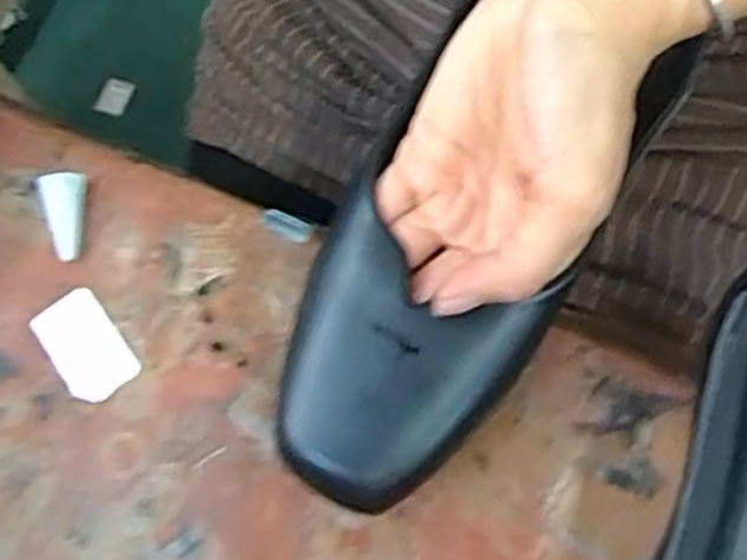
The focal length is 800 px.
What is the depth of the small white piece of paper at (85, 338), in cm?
28.5
